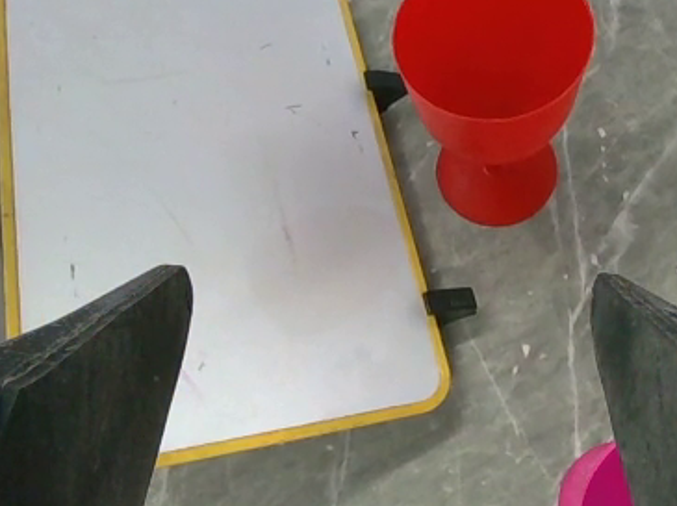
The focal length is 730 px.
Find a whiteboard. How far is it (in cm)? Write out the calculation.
Pixel: (188, 121)
Edges: (3, 221), (383, 143)
Span in pixels = √((383 − 3)² + (221 − 143)²) = 388 px
True span ≈ 21.1 cm
Distance = focal length × true span ÷ span in pixels = 730 × 21.1 ÷ 388 = 39.7 cm
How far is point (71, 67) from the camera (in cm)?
38.7
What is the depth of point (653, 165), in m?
0.45
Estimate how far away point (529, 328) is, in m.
0.42
